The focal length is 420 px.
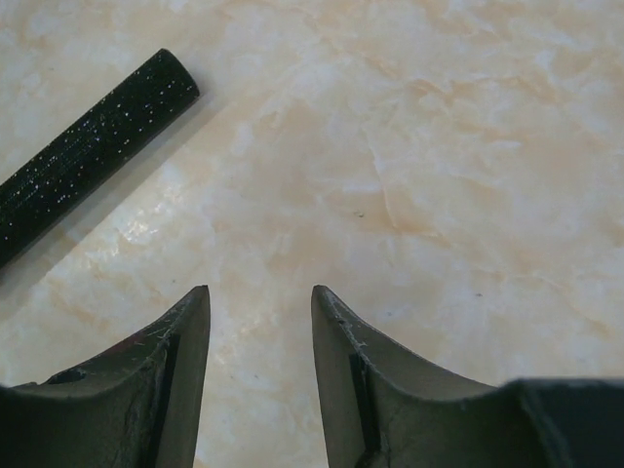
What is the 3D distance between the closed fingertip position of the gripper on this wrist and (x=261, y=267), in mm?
128

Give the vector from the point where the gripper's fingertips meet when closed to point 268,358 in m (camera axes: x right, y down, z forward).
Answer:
(-0.009, 0.057, 0.116)

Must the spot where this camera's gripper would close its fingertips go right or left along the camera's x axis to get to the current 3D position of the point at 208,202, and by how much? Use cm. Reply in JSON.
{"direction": "left", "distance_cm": 5.4}

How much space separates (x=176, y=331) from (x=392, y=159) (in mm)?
220

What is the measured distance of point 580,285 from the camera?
0.870 feet

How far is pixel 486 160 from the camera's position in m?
0.283

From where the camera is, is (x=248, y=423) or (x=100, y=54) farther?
(x=100, y=54)

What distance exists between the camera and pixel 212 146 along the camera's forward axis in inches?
11.55

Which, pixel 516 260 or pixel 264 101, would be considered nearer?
pixel 516 260

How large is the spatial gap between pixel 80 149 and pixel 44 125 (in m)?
0.074

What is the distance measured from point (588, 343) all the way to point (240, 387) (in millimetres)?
208

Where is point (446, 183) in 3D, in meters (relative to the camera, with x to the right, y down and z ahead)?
(0.086, -0.032, 0.281)

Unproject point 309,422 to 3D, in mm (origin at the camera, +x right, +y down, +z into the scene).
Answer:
(-2, 114, 255)

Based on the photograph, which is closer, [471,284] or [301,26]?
[471,284]

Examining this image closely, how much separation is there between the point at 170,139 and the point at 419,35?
191 millimetres

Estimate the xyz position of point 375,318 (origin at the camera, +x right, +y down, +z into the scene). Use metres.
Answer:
(0.039, 0.052, 0.266)

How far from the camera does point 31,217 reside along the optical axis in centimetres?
25.7

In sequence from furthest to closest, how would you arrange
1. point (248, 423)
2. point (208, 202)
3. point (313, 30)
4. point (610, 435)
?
point (313, 30), point (208, 202), point (248, 423), point (610, 435)

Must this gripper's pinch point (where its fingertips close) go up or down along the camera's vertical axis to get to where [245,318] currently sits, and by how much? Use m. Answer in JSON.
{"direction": "down", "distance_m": 0.033}

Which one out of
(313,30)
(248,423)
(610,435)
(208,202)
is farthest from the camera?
(313,30)

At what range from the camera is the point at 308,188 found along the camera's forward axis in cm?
28.4

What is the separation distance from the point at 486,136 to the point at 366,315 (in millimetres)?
141

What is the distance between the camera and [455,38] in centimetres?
30.1

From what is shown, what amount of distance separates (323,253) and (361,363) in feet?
0.635

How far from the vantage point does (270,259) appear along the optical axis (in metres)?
0.276

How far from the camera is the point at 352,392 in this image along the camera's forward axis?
7.7cm

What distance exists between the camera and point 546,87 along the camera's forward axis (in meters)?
0.292
